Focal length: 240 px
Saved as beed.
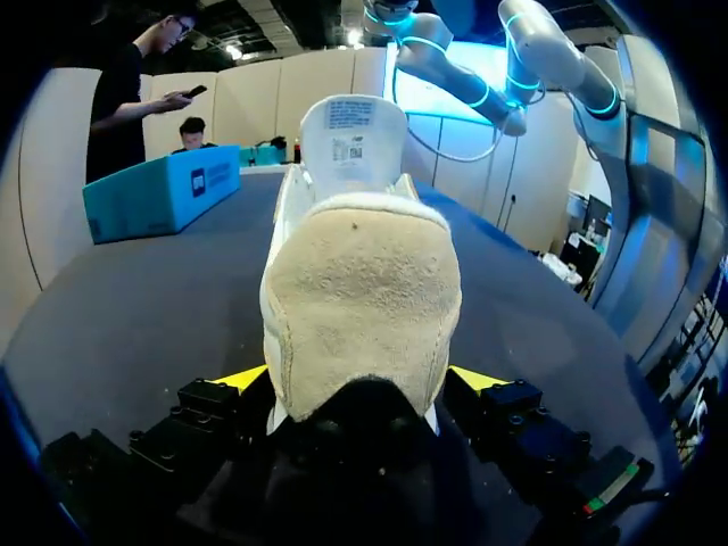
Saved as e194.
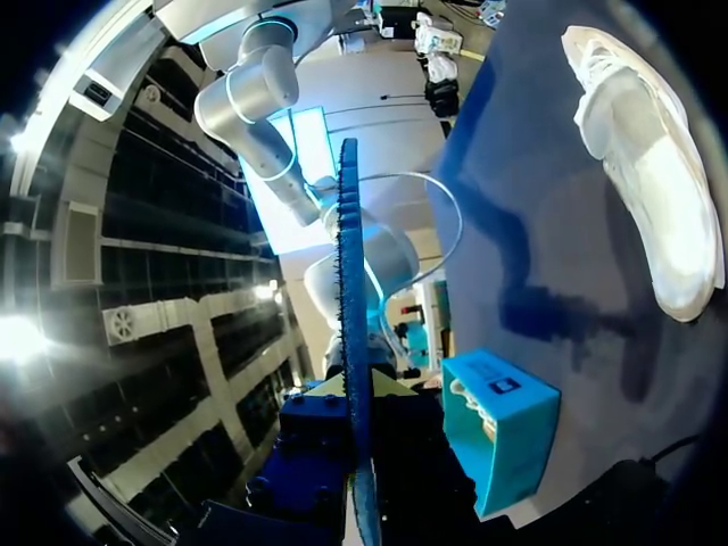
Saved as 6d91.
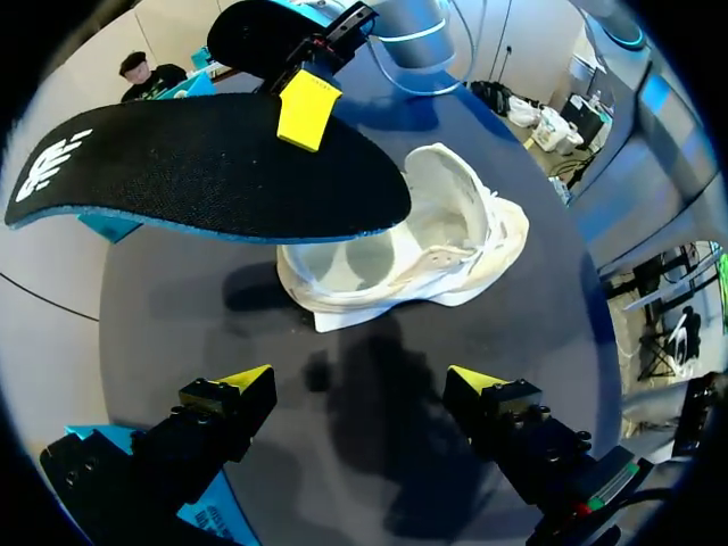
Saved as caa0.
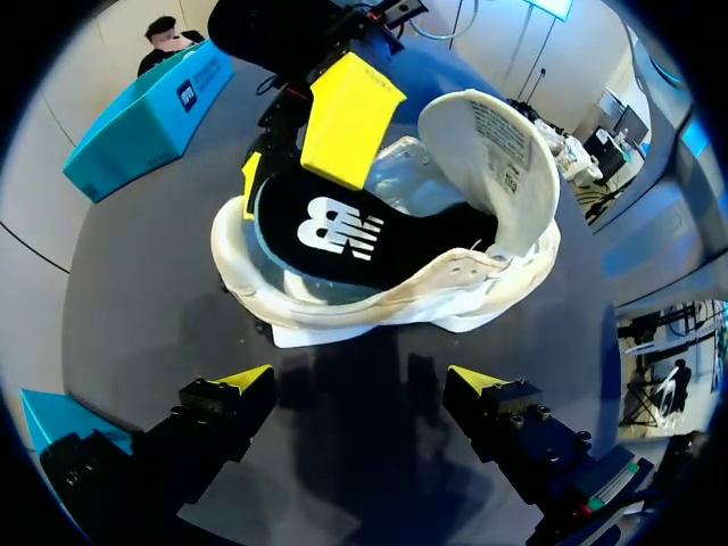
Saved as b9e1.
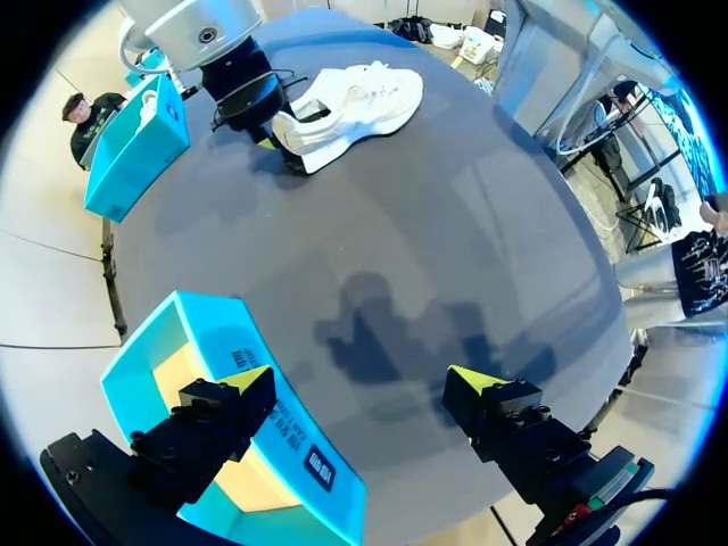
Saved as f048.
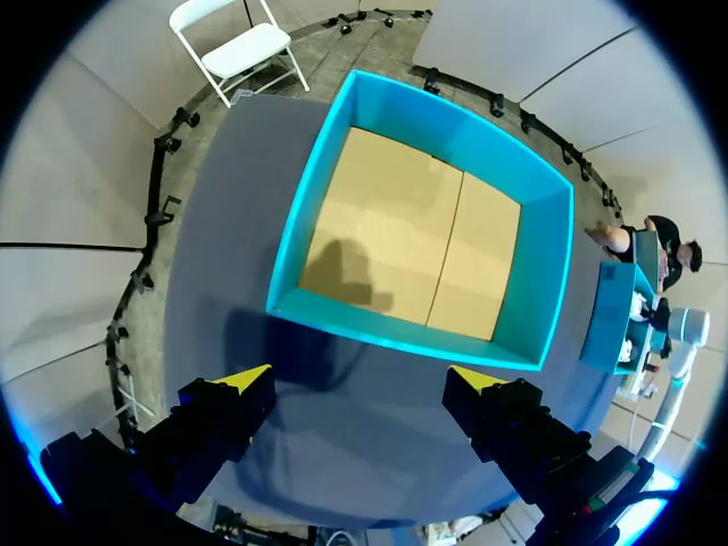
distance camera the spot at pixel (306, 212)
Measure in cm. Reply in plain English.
The distance from the camera to the spot at pixel (306, 212) is 25cm.
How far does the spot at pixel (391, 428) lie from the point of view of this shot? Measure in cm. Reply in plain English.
The spot at pixel (391, 428) is at a depth of 39cm.
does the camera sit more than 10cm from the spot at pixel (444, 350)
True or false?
true
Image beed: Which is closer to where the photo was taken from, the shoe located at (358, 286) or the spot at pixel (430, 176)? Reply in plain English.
Depth-wise, of the shoe located at (358, 286) and the spot at pixel (430, 176), the nearer is the shoe located at (358, 286).
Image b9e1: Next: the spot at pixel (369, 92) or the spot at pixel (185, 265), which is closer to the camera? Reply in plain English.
Comparing the spot at pixel (369, 92) and the spot at pixel (185, 265), the smaller distance from the camera belongs to the spot at pixel (369, 92).
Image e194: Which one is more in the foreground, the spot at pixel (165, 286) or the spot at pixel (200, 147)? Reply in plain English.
Weighing the spot at pixel (165, 286) against the spot at pixel (200, 147) for camera distance, the nearer is the spot at pixel (165, 286).
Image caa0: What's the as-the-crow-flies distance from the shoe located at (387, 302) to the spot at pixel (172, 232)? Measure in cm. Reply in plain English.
The distance separating the shoe located at (387, 302) and the spot at pixel (172, 232) is roughly 28cm.
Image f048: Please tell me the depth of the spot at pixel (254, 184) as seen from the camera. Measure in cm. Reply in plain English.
From the lens, the spot at pixel (254, 184) is about 34cm away.
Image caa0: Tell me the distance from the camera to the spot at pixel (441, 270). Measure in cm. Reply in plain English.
Judging by eye, the spot at pixel (441, 270) is 10cm from the camera.
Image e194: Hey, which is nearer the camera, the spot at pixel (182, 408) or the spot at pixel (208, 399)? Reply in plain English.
Weighing the spot at pixel (182, 408) against the spot at pixel (208, 399) for camera distance, the nearer is the spot at pixel (182, 408).
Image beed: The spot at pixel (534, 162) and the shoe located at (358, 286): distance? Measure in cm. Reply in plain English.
The direct distance between the spot at pixel (534, 162) and the shoe located at (358, 286) works out to 273cm.
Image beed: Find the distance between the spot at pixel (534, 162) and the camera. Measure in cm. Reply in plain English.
The spot at pixel (534, 162) lies at roughly 178cm from the camera.
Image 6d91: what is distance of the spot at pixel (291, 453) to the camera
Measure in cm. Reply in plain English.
From the lens, the spot at pixel (291, 453) is about 22cm away.
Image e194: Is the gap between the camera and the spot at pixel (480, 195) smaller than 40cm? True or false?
false
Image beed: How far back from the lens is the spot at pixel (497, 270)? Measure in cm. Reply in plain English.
The z-distance from the camera to the spot at pixel (497, 270) is 30cm.
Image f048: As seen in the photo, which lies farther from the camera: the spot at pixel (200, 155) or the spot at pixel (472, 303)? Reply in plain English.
Out of the spot at pixel (200, 155) and the spot at pixel (472, 303), the one further from the camera is the spot at pixel (200, 155).
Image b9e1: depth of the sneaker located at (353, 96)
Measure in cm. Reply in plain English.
Judging by eye, the sneaker located at (353, 96) is 26cm from the camera.
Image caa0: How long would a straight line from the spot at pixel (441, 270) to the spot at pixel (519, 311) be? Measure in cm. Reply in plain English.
The vector from the spot at pixel (441, 270) to the spot at pixel (519, 311) has a length of 17cm.
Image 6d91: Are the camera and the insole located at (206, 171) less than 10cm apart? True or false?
true
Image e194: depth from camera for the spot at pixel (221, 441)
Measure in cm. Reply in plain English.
From the lens, the spot at pixel (221, 441) is about 313cm away.
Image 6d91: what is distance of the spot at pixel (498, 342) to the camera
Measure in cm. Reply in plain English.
Relative to the camera, the spot at pixel (498, 342) sits at a depth of 25cm.
